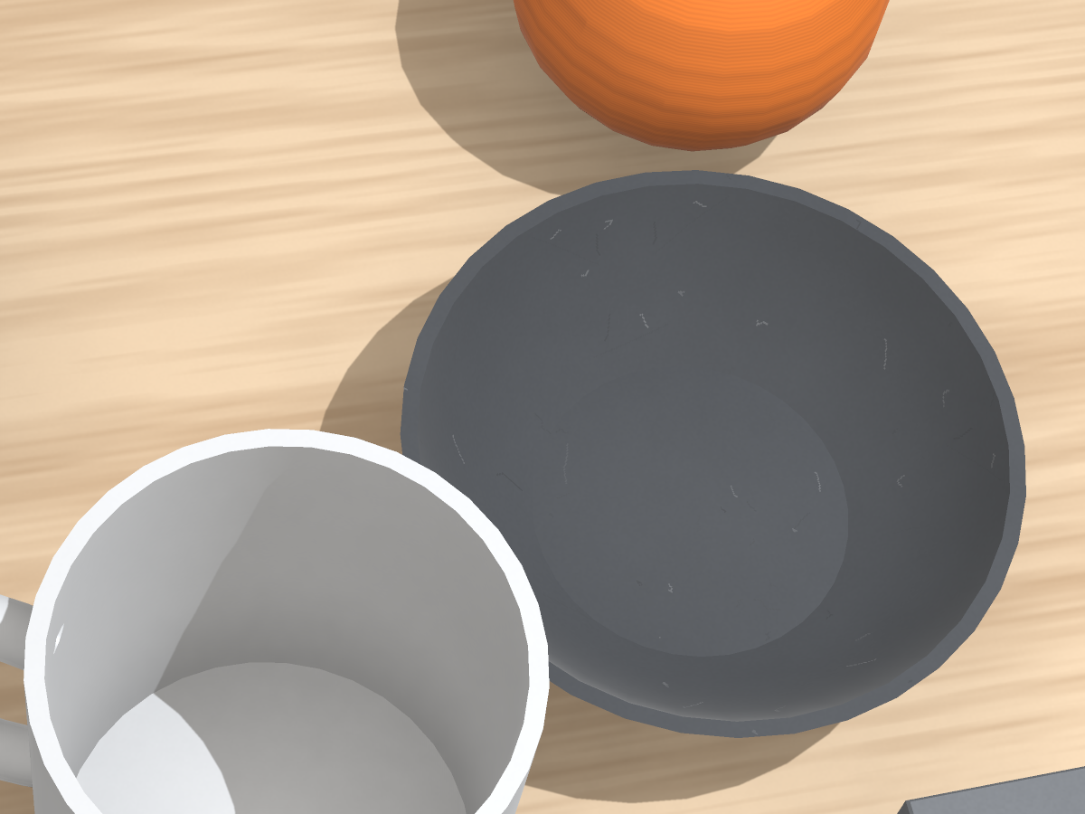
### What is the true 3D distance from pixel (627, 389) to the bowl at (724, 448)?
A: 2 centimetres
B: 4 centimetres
A

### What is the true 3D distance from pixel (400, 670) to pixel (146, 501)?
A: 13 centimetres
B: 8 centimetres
B

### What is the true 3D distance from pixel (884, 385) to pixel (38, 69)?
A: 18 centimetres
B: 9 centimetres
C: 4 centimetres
A

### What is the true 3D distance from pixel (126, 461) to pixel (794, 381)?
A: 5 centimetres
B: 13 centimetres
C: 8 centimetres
B

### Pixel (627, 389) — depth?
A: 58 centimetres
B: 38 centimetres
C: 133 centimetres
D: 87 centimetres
A

